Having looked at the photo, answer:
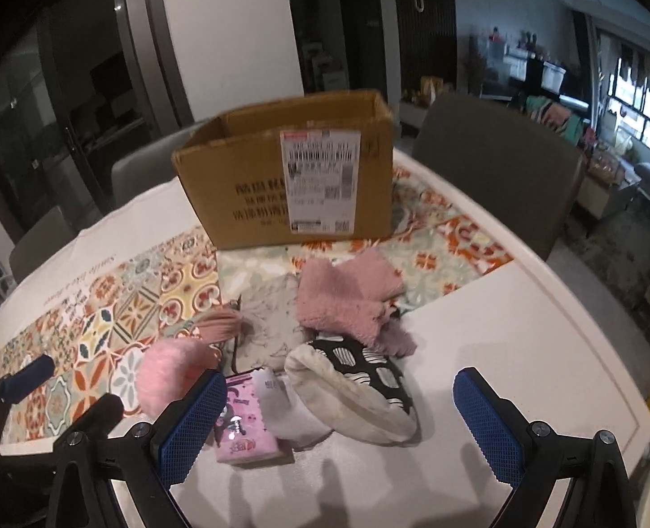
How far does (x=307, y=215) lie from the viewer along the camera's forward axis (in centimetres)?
30.2

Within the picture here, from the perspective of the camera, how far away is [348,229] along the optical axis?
0.314 metres

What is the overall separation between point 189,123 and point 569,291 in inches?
60.72

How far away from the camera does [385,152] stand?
0.240 metres

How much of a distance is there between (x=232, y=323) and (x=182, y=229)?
0.897 ft

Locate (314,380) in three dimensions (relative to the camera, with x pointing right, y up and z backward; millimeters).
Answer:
(-8, -82, -184)

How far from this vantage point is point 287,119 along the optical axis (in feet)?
1.138

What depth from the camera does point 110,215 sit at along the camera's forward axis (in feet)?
1.834

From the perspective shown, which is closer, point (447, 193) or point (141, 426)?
point (141, 426)

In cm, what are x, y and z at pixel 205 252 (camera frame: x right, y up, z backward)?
(-16.5, 1.8, -35.9)

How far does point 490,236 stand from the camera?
0.304 meters

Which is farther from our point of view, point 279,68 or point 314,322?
point 279,68

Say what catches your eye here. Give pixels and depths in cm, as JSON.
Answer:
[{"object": "cream-lined slipper", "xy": [358, 392], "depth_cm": 14.8}]

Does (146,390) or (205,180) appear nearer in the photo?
(146,390)

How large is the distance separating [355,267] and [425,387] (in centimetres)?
13.7

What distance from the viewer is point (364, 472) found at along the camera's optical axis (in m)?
0.156

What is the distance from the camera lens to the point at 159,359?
0.584 feet

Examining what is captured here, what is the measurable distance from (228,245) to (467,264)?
290 millimetres
